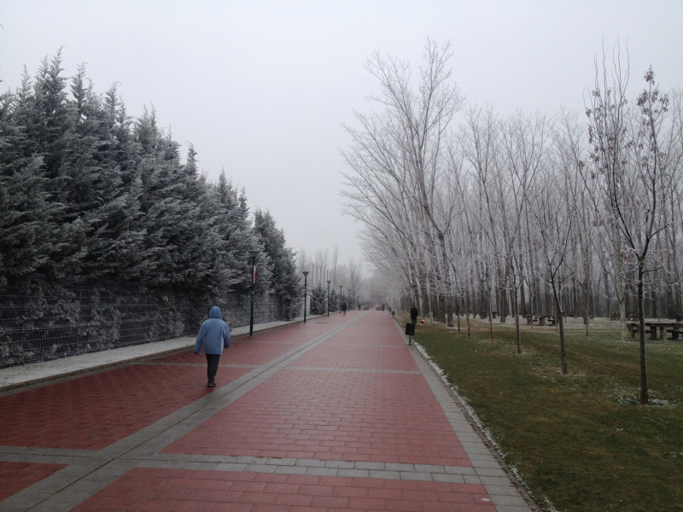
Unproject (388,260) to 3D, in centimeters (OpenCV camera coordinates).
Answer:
(449, 45, 4278)

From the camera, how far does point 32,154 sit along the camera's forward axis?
10.4m

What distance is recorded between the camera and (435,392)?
26.2 feet

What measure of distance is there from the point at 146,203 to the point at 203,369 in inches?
293

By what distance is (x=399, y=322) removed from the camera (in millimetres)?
36875

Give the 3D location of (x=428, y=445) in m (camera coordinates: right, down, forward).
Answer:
(0.97, 2.12, 5.04)

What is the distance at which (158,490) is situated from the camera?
3.71 meters

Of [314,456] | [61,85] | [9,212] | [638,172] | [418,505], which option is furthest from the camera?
[61,85]

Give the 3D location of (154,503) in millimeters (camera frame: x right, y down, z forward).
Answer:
(-1436, 1902, 3471)

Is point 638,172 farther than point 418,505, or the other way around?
point 638,172

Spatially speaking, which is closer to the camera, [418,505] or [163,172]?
[418,505]

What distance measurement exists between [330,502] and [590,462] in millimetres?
2661

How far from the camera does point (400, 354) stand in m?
13.9

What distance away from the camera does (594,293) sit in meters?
47.4

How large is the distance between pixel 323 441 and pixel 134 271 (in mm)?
11009

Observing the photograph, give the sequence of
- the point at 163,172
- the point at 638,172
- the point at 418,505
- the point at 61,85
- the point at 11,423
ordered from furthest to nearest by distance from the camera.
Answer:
the point at 163,172 > the point at 61,85 > the point at 638,172 > the point at 11,423 > the point at 418,505

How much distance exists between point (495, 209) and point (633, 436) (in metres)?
14.4

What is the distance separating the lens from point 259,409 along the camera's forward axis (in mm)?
6527

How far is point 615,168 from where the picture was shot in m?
7.15

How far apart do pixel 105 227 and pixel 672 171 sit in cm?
1429

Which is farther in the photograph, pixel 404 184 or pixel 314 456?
pixel 404 184

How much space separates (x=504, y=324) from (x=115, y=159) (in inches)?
998

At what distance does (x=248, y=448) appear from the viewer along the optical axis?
4793 mm
